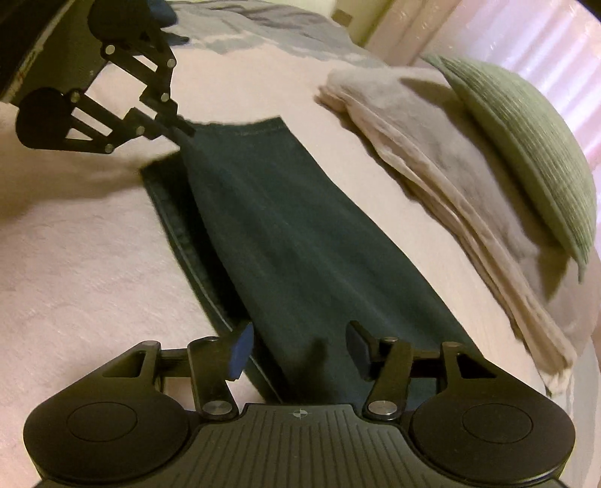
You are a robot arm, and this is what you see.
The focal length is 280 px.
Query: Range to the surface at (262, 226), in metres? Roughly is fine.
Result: about 0.18 m
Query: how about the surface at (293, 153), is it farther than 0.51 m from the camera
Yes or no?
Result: no
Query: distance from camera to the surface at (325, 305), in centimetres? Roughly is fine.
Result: about 17 cm
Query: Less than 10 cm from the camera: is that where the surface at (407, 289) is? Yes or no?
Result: no
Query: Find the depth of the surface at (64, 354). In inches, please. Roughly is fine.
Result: about 4 in
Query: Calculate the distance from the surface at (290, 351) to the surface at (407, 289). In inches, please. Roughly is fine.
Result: about 4 in
